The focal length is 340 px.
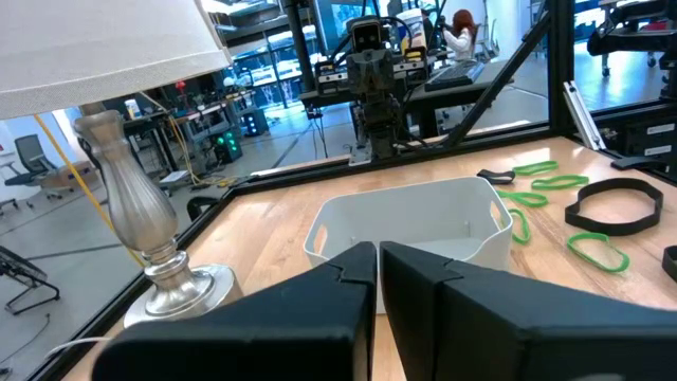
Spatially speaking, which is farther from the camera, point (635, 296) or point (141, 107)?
point (141, 107)

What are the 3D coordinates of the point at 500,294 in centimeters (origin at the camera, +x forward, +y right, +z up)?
(5.6, 2.6, -1.7)

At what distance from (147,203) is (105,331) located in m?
0.196

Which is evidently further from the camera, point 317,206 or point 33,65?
point 317,206

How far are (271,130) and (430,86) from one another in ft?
13.682

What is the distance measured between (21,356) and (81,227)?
2191 mm

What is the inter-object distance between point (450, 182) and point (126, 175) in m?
0.351

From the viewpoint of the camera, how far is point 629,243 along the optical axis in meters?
0.355

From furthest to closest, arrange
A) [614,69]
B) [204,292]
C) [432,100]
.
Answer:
1. [614,69]
2. [432,100]
3. [204,292]

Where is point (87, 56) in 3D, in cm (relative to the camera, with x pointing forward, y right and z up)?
(21.7, -16.3, 8.8)

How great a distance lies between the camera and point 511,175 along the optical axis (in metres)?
0.560

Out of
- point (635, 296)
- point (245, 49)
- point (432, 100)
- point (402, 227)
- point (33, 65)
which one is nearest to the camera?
point (33, 65)

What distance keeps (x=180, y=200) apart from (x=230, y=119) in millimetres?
1431

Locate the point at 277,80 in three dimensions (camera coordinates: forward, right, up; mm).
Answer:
(4469, -832, 1477)

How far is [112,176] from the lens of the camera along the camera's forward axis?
332mm

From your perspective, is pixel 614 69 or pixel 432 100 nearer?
pixel 432 100

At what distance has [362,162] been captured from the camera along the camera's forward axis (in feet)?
2.511

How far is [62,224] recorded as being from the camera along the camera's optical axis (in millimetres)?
3896

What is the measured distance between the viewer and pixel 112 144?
32.5 cm

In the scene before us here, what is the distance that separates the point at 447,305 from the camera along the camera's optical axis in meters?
0.063

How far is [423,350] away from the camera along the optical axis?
7.4 centimetres

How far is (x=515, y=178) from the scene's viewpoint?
56.0cm

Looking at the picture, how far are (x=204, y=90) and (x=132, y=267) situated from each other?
266.6 centimetres
